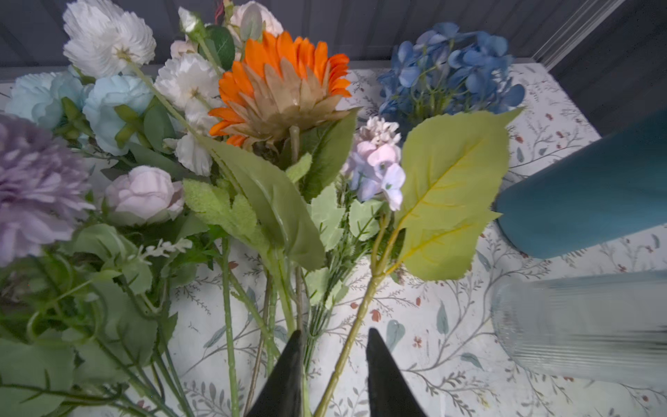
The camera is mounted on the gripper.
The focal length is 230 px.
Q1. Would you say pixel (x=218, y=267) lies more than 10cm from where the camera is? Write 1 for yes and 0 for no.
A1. 1

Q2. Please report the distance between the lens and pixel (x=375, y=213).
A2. 22cm

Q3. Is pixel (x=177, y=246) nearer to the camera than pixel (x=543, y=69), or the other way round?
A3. pixel (x=177, y=246)

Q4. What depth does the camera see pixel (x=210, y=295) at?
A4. 22cm

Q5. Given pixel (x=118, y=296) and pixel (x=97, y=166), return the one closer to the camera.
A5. pixel (x=118, y=296)

